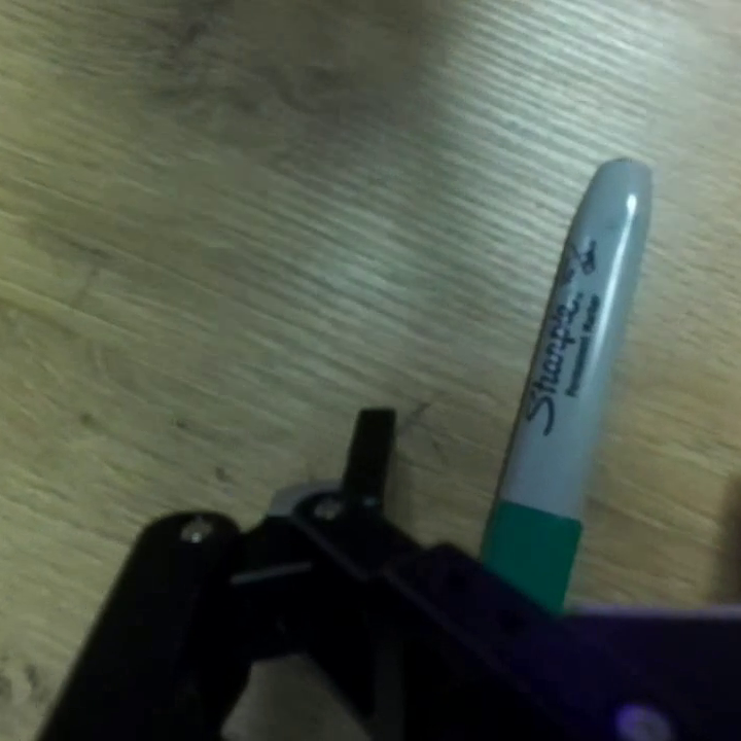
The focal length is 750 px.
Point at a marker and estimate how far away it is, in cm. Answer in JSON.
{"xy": [535, 523], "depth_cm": 16.0}
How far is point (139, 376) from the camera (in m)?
0.182
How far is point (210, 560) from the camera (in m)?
0.101
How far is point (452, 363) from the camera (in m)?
0.184
